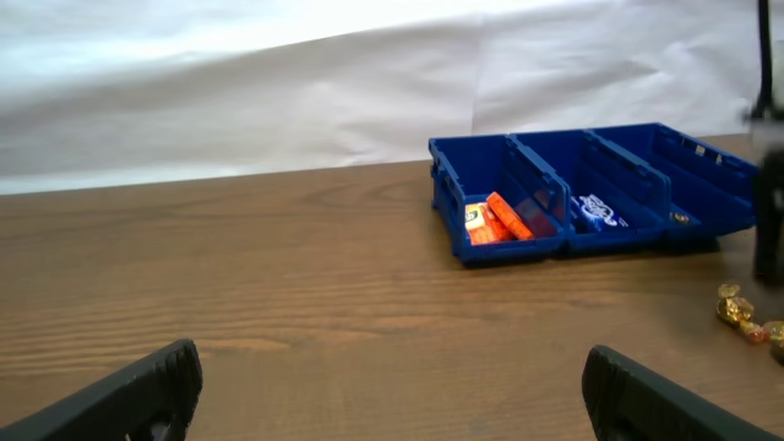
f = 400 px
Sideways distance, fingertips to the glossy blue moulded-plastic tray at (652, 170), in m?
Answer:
right: 0.240 m
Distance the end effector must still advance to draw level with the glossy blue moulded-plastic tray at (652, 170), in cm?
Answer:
30.8 cm
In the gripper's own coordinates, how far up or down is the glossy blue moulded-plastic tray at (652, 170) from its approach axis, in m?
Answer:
down: 0.052 m
